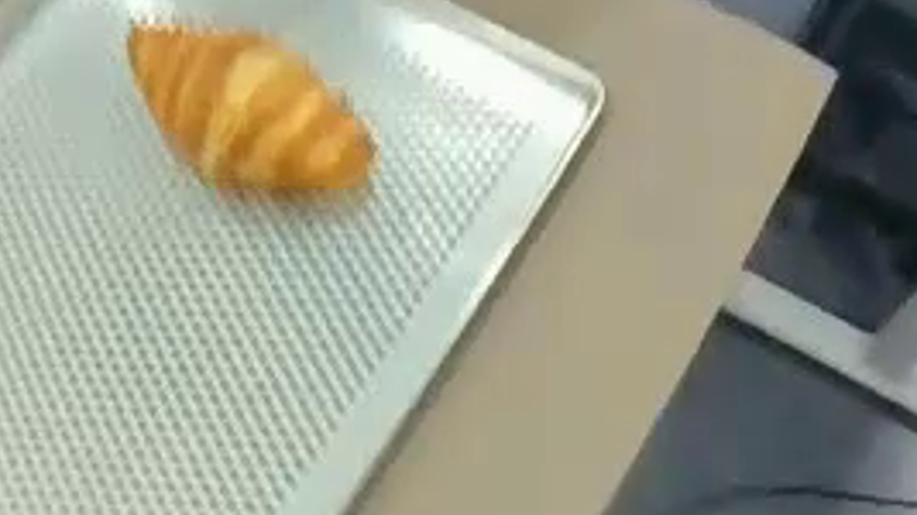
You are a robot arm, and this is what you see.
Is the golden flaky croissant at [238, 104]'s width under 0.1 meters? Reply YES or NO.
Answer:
YES
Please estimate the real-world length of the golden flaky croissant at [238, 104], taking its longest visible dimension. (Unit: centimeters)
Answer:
Approx. 10.5 centimeters
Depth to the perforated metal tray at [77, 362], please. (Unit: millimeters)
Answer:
Approx. 582 millimeters
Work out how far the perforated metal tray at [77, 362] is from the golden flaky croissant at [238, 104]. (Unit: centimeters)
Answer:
Approx. 14.4 centimeters
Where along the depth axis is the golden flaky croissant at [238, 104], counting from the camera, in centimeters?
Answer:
Approx. 58.4 centimeters
